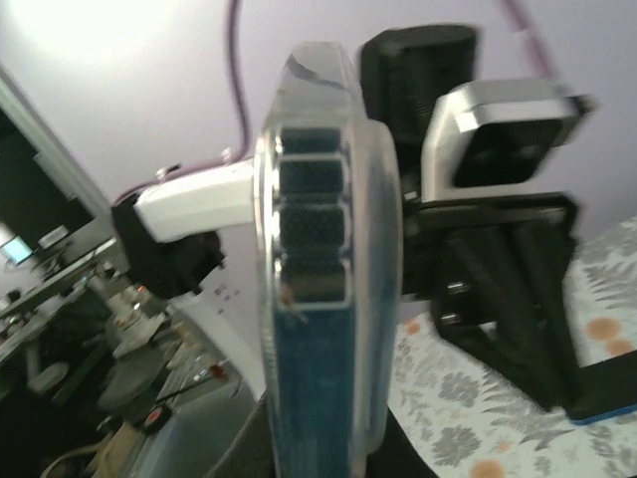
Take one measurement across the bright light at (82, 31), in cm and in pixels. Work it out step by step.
Actual span ≈ 22.8 cm
Edge pixels: (24, 31), (158, 31)
Span in pixels = 158 - 24 = 134 px
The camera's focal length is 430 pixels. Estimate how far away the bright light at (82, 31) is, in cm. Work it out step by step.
Distance from the camera = focal length * actual span / span in pixels = 430 * 22.8 / 134 = 73.2 cm
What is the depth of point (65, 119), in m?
0.761
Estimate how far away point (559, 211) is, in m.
0.212
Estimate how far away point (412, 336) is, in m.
0.767
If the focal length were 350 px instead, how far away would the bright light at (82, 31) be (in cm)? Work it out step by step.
Distance from the camera = focal length * actual span / span in pixels = 350 * 22.8 / 134 = 59.6 cm
